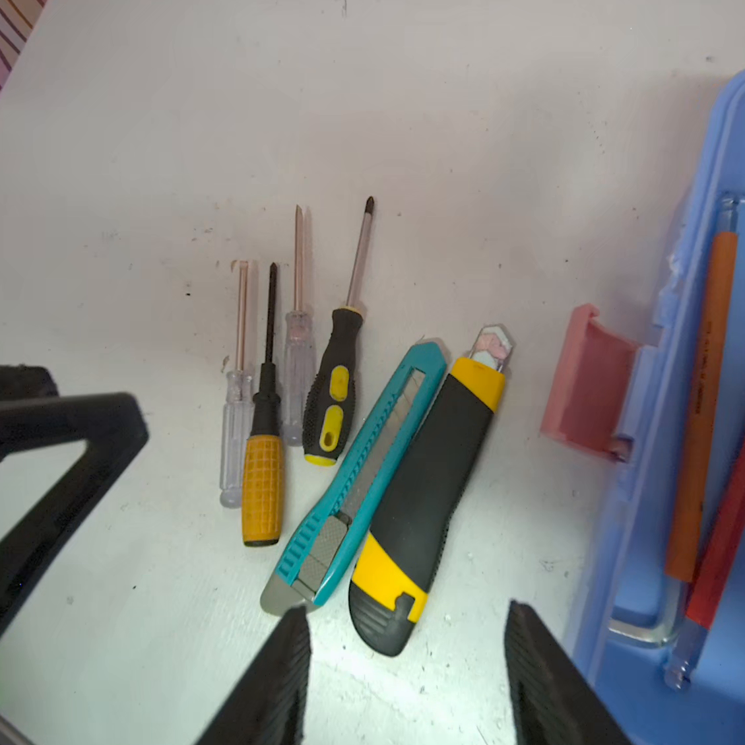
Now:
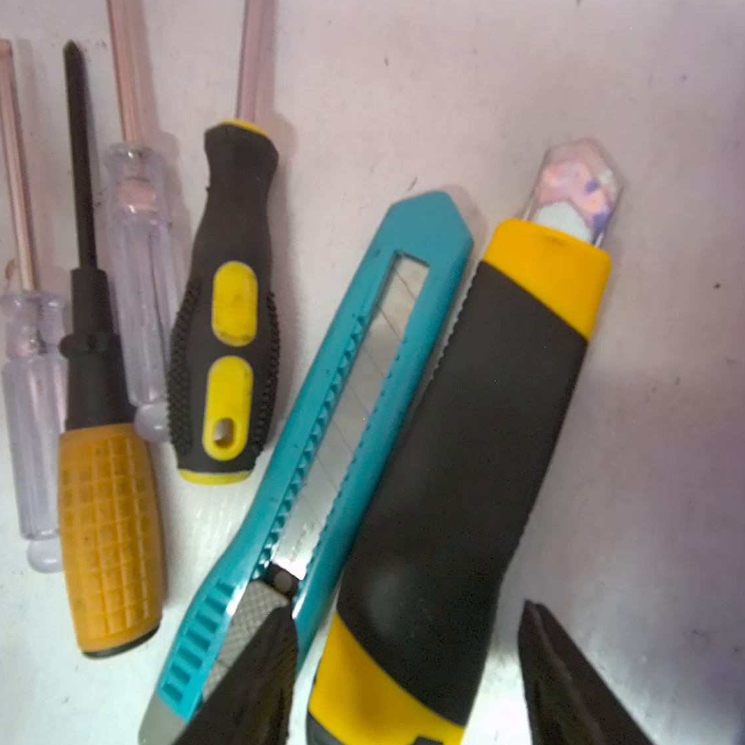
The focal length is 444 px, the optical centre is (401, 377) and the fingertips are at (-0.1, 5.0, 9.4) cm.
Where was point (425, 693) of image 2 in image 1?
[409, 572]
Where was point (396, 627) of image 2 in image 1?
[398, 539]
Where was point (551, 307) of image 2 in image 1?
[478, 397]
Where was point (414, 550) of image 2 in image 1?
[409, 502]
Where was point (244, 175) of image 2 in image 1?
[348, 330]
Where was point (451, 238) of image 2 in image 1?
[437, 362]
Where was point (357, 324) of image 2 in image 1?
[392, 397]
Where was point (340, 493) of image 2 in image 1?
[376, 476]
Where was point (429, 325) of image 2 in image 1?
[424, 400]
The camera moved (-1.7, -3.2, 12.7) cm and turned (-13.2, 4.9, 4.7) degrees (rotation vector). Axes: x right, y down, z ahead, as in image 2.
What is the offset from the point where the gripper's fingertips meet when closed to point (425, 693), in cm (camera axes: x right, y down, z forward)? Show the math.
Same point in image 1: (409, 572)
Lens distortion: small
With the camera's turn undone = (409, 572) rotated by (13.2, -4.9, -4.7) degrees = (382, 460)
Shift in y = 460 - 693 = -233 px
Pixels from centre = 460 - 377 = 83 px
Depth = (focal length × move down - pixels from centre × move ahead) / shift = (444 × (-3.2) - 83 × 12.7) / (-233) = (-1420.8 - 1054.1) / (-233) = -2474.9 / (-233) = 10.6 cm
Right of the camera ≈ 0.6 cm
Down from the camera ≈ 7.1 cm
Offset = (right, down, depth) - fingertips = (0.6, 7.1, 10.6) - (-0.1, 5.0, 9.4) = (0.7, 2.1, 1.2) cm
Would the fingertips close on that exact spot? no
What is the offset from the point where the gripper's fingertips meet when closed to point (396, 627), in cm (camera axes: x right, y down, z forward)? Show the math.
Same point in image 1: (398, 539)
Lens distortion: small
With the camera's turn undone = (398, 539) rotated by (13.2, -4.9, -4.7) degrees = (370, 432)
Shift in y = 432 - 627 = -195 px
Pixels from centre = 432 - 377 = 55 px
Depth = (focal length × move down - pixels from centre × move ahead) / shift = (444 × (-3.2) - 55 × 12.7) / (-195) = (-1420.8 - 698.5) / (-195) = -2119.3 / (-195) = 10.9 cm
Right of the camera ≈ -0.1 cm
Down from the camera ≈ 5.8 cm
Offset = (right, down, depth) - fingertips = (-0.1, 5.8, 10.9) - (-0.1, 5.0, 9.4) = (0.0, 0.8, 1.5) cm
Would the fingertips close on that exact spot? maybe
